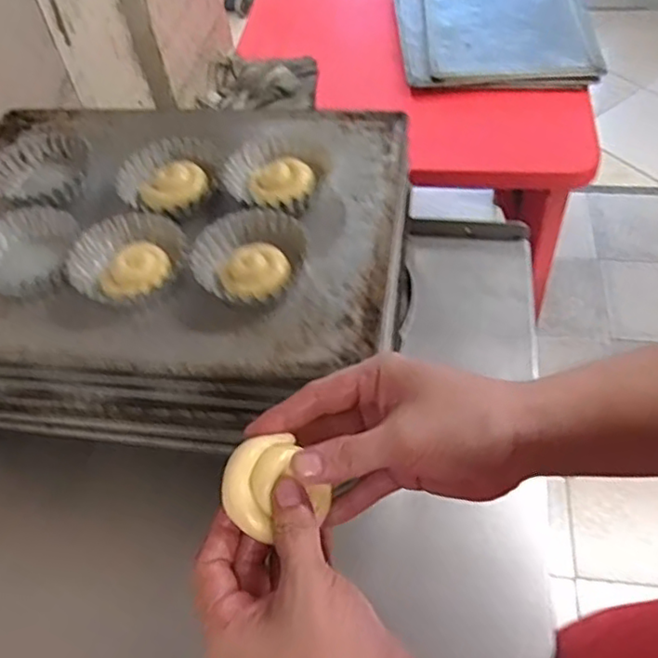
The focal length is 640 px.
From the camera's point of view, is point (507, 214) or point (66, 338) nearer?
point (66, 338)

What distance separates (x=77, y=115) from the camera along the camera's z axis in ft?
2.362

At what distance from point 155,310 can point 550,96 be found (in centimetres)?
104.6

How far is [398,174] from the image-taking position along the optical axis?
1.970 ft

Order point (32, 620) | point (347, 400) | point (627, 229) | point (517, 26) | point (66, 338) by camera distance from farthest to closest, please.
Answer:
1. point (627, 229)
2. point (517, 26)
3. point (32, 620)
4. point (66, 338)
5. point (347, 400)

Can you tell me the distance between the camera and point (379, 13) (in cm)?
155.3

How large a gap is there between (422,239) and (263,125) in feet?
0.833

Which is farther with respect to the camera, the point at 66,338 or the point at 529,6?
the point at 529,6

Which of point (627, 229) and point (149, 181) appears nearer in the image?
point (149, 181)

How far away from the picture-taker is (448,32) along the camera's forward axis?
1.462 m

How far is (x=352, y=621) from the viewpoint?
306 mm

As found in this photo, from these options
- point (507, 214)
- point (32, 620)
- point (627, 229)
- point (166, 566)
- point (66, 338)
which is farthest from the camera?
point (627, 229)

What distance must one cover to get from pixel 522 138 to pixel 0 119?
3.114 ft

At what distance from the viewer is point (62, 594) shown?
0.767 meters

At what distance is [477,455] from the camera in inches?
12.80

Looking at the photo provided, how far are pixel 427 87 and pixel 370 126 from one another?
2.444 ft

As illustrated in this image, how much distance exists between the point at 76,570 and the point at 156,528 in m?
0.104

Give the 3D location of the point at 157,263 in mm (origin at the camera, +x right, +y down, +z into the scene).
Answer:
(-147, -56, 546)

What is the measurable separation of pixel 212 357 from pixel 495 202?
89.5 cm

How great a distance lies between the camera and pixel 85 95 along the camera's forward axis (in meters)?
0.910

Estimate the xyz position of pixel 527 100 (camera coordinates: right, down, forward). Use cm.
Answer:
(39.9, -45.8, 127.9)

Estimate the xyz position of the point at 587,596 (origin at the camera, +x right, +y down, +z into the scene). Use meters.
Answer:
(0.548, 0.566, 1.348)

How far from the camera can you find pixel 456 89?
130.2 centimetres
